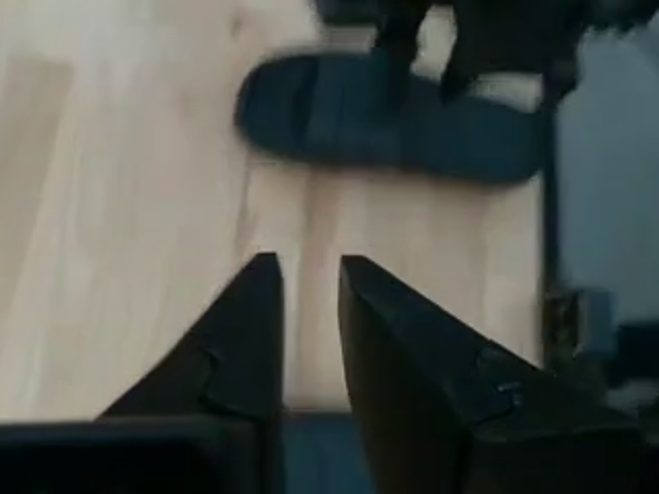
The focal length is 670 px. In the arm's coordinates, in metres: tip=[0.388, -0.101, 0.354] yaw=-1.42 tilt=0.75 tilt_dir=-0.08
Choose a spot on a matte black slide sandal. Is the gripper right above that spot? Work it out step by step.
Matte black slide sandal: at (314, 114)
Going straight down, the gripper lands at: (155, 387)
Offset right in the image: about 0.098 m
Offset up in the image: about 0.179 m
Image right, in the arm's axes = (cos(yaw), sin(yaw)) = (cos(-1.42), sin(-1.42)) = (0.150, -0.989)
Image up, in the arm's axes = (-sin(yaw), cos(yaw)) = (0.989, 0.150)
Move = offset right * image right + offset up * image up = 0.098 * (0.150, -0.989) + 0.179 * (0.989, 0.150) = (0.192, -0.070) m
New position = tip + move = (0.388, -0.101) + (0.192, -0.070) = (0.580, -0.171) m
Length of the move = sqrt(0.192^2 + (-0.070)^2) = 0.204 m
Lined up (within 0.02 m)? 0.204 >= 0.02, so no
